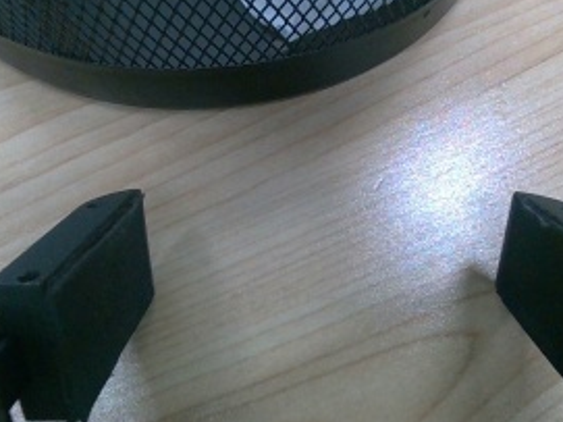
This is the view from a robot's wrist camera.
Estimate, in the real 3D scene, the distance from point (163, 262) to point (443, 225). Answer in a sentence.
That's roughly 2.6 inches.
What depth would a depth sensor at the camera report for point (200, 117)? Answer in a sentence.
Point (200, 117) sits about 4.8 inches away.
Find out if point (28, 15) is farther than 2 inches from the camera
yes
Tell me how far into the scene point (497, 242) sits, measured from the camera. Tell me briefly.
Somewhere near 4.1 inches.
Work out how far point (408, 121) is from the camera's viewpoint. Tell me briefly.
4.7 inches, roughly.
